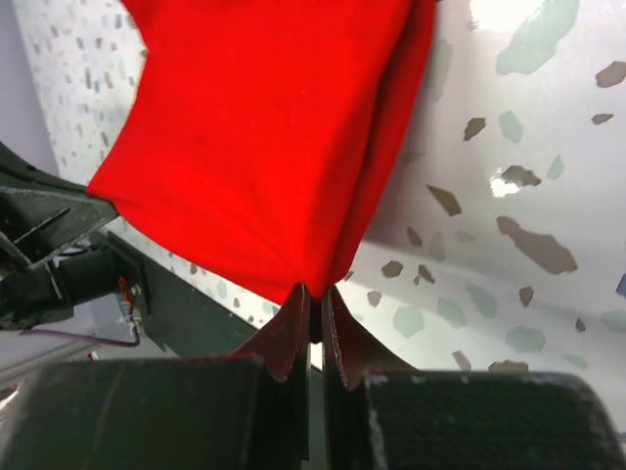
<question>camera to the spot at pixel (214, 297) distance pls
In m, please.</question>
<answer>0.35 meters.</answer>
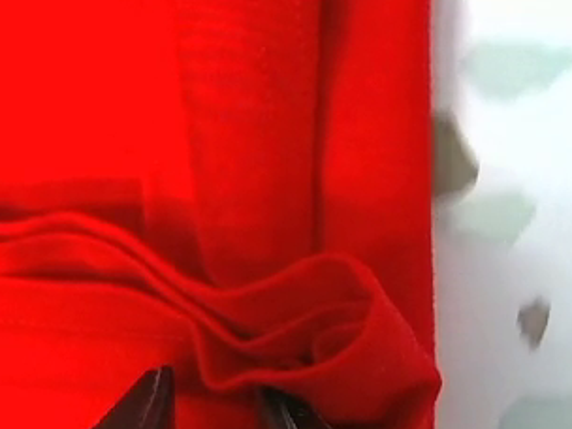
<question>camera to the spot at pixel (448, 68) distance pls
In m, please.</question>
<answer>0.13 meters.</answer>
